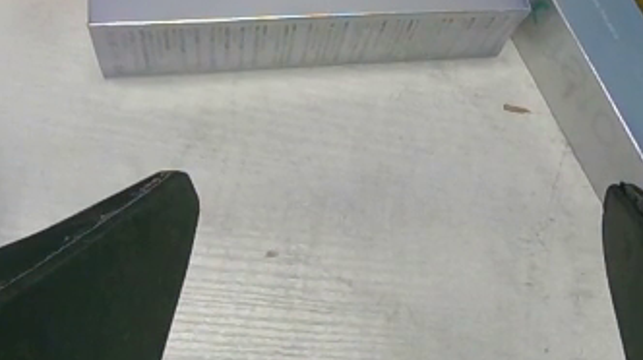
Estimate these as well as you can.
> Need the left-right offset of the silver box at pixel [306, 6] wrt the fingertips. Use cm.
left: 4.0 cm
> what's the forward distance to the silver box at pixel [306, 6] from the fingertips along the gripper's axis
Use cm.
12.8 cm
